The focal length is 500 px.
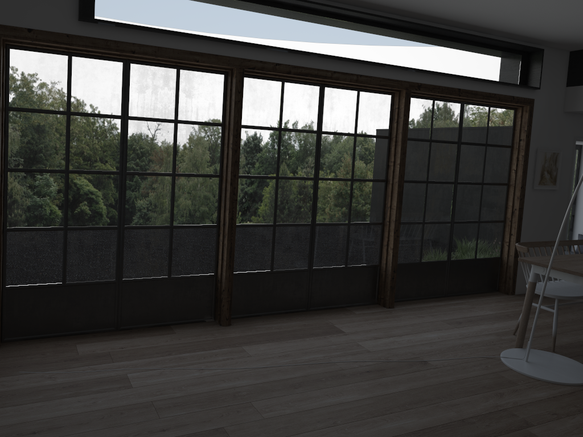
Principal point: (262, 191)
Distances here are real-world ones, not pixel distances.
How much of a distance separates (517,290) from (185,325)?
3953 millimetres

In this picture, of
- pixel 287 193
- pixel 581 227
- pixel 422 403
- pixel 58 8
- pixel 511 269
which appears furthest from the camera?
pixel 581 227

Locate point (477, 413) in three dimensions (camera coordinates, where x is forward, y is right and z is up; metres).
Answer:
(3.03, 1.30, -1.34)

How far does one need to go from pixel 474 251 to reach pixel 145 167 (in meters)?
3.84

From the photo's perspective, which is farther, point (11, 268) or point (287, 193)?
point (287, 193)

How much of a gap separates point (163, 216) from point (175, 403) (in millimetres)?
1584

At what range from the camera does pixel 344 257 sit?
4.93 metres

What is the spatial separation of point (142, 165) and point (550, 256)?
3.48m

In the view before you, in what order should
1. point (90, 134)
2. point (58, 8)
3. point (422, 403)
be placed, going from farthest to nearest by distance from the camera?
point (90, 134) > point (58, 8) > point (422, 403)

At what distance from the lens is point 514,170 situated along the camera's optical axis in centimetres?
576

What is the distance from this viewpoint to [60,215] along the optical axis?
149 inches

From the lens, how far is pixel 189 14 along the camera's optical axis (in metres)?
4.02

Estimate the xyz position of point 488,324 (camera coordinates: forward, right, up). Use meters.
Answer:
(4.71, 2.12, -1.25)

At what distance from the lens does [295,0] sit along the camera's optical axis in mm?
4206

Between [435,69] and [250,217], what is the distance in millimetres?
2490

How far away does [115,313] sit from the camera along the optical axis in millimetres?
4018

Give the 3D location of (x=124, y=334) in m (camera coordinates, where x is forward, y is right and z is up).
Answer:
(3.97, -1.09, -1.13)

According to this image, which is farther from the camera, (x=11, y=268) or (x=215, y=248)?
(x=215, y=248)

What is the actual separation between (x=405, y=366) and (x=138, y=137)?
2656mm

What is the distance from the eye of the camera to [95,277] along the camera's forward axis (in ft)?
12.9

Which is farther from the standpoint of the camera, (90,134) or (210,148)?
(210,148)

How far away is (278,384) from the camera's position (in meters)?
3.26

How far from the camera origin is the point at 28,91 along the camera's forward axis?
3.60 m
